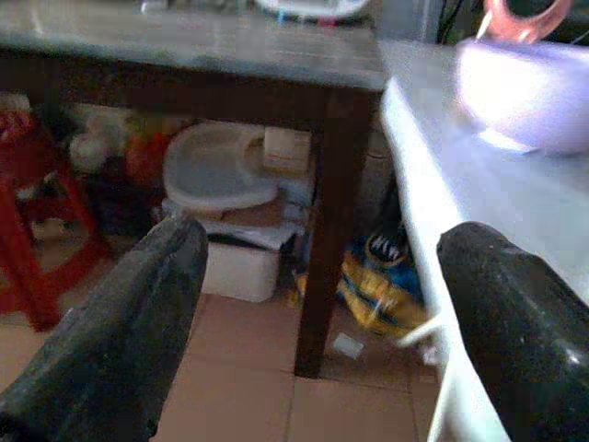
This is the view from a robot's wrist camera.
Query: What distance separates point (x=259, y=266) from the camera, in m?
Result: around 0.895 m
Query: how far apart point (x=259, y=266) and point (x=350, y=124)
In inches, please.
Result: around 19.7 in
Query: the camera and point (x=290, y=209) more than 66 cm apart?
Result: yes
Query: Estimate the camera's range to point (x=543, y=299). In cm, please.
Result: around 6.5 cm
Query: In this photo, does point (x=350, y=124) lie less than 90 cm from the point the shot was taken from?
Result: yes
